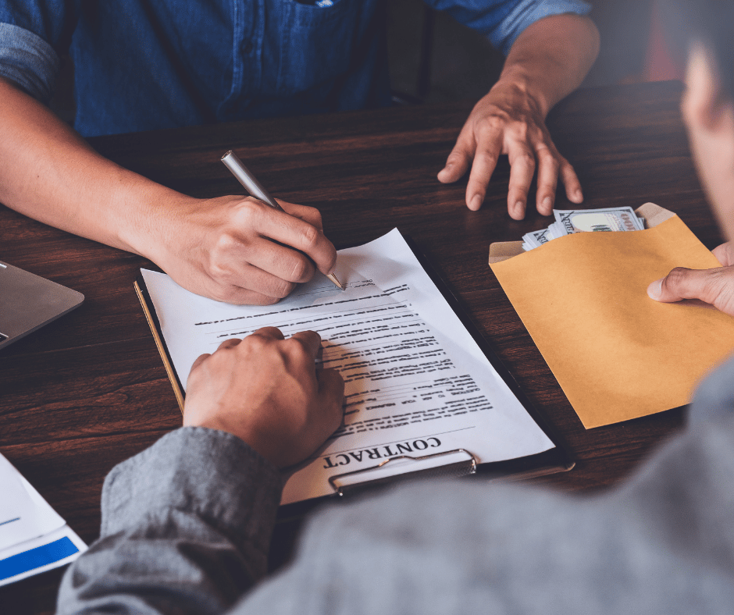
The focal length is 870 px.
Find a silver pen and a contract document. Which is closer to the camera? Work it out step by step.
Silver pen: at (258, 190), depth ≈ 74.5 cm
Contract document: at (372, 360), depth ≈ 67.0 cm
Depths: 67.0 < 74.5
Closer: contract document
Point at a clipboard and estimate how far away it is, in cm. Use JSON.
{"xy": [409, 461], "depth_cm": 59.6}
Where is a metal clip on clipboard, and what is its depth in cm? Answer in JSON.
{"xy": [407, 469], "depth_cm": 59.1}
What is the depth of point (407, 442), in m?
0.61
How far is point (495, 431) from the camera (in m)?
0.62
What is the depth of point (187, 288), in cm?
72.9
